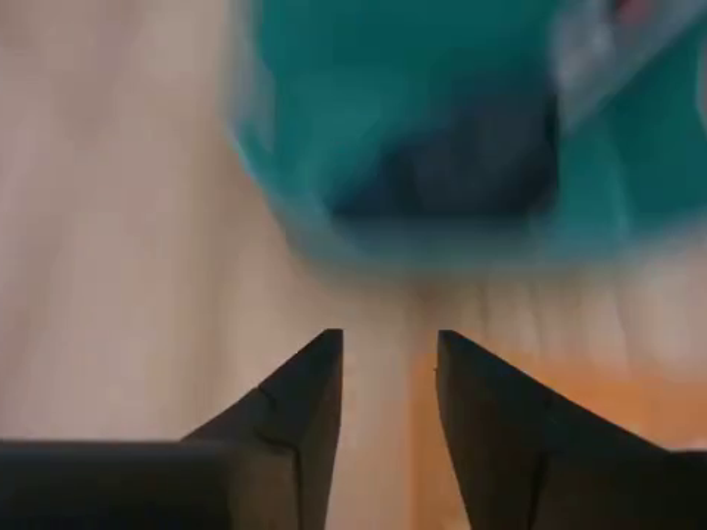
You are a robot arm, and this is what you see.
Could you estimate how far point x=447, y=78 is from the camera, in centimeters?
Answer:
~30.8cm
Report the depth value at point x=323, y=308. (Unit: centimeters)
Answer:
~27.9cm
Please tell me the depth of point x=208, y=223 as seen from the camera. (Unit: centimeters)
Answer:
~29.3cm
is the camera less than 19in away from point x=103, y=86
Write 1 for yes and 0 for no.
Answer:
1
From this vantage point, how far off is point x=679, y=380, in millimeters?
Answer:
~273mm
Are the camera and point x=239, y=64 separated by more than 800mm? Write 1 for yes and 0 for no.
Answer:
0
